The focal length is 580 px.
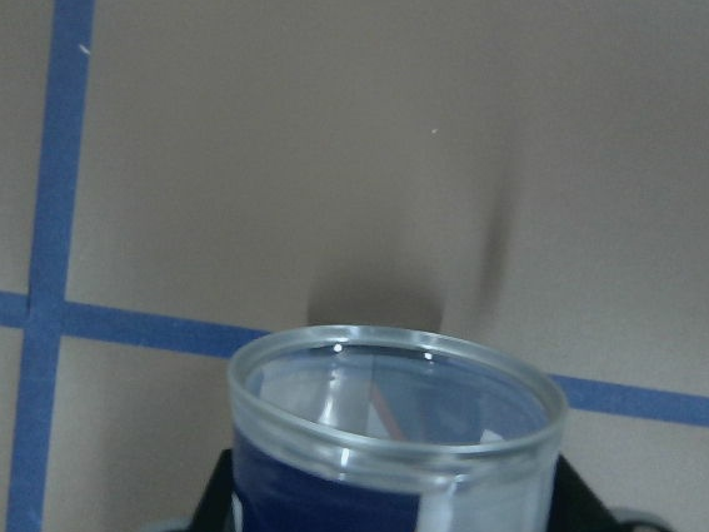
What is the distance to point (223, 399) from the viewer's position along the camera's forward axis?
0.167m

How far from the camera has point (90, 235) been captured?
0.512ft

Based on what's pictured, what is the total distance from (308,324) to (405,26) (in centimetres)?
8.6

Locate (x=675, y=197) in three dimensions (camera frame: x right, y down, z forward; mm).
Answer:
(94, -20, 172)

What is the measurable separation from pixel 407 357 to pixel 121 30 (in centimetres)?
11.7

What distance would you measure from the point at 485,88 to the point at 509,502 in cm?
10.6

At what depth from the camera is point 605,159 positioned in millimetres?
168

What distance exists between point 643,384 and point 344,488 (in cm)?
11.2

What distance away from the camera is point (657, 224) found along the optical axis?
0.567 ft

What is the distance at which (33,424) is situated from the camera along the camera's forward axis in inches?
6.39

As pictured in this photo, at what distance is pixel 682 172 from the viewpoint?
0.171 m

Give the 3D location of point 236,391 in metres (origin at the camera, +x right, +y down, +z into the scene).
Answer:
(-0.028, 0.030, 0.140)

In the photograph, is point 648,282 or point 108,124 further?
point 648,282

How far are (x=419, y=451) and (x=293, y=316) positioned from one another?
6.1 centimetres

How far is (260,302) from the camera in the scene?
16.4 centimetres

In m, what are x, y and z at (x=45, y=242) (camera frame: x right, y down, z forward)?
(-0.084, -0.006, 0.155)

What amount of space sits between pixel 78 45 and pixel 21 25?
15mm

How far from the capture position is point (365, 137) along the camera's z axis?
16.0 centimetres

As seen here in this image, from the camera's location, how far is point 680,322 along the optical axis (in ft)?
0.586
